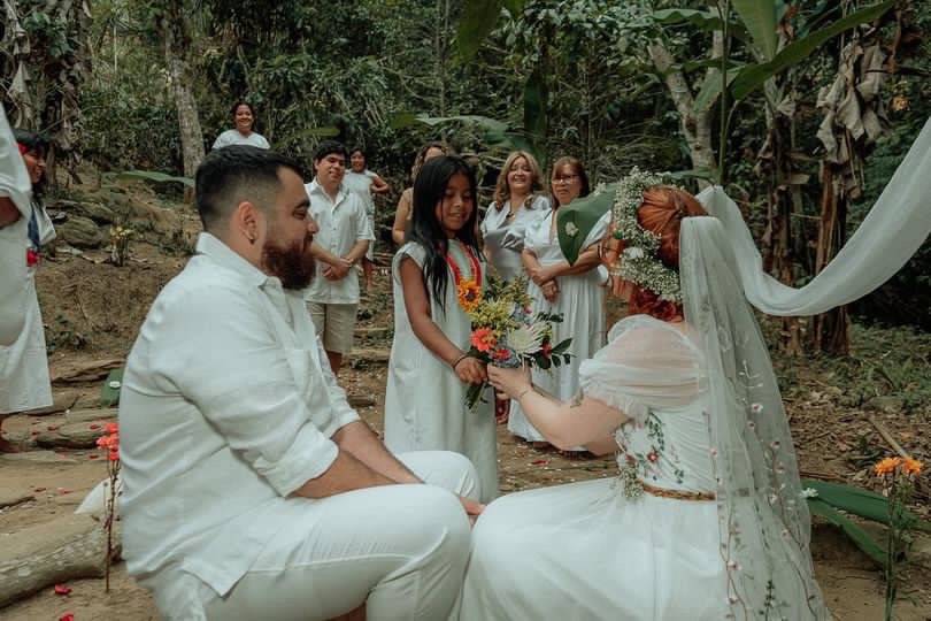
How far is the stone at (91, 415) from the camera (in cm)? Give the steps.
Endpoints: (65, 417), (117, 412)
Actual span ≈ 37.1 cm
Span in the image = √((117 - 65)² + (417 - 412)²) = 52 px
Focal length ≈ 830 px
Depth = focal length · actual span / span in the image = 830 · 37.1 / 52 = 592.2 cm
